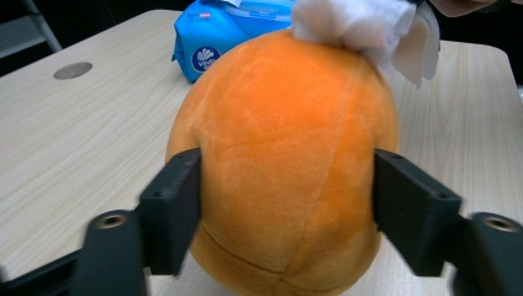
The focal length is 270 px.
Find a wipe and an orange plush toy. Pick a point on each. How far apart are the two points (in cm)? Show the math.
Wipe: at (375, 27), depth ≈ 10.3 cm
Orange plush toy: at (285, 116), depth ≈ 8.0 cm
Offset in the image plane ≈ 5.3 cm
Depth offset = 10.3 - 8.0 = 2.3 cm
Distance = √(offset in the image plane² + depth offset²) = √(5.3² + 2.3²) = 5.8 cm
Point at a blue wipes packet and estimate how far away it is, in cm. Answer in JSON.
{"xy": [216, 24], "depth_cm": 27.8}
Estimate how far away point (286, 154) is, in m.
0.078
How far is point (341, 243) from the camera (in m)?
0.081
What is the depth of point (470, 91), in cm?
27.7
